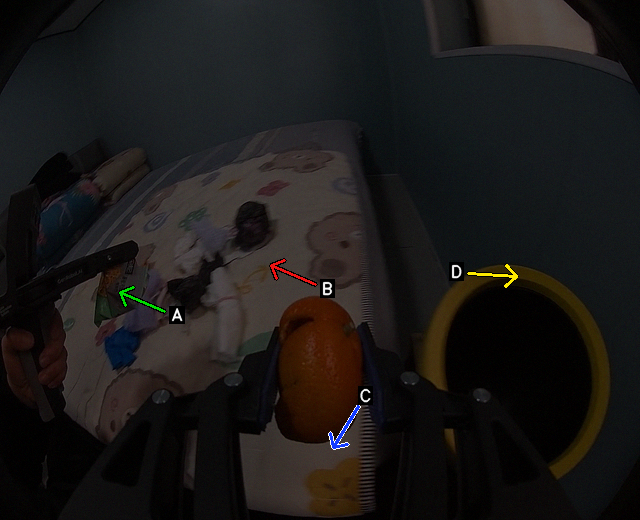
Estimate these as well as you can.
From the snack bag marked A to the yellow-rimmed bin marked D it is eighteen inches.
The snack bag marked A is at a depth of seven inches.
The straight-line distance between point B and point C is eleven inches.
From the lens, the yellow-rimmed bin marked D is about ten inches away.
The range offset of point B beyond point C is eight inches.
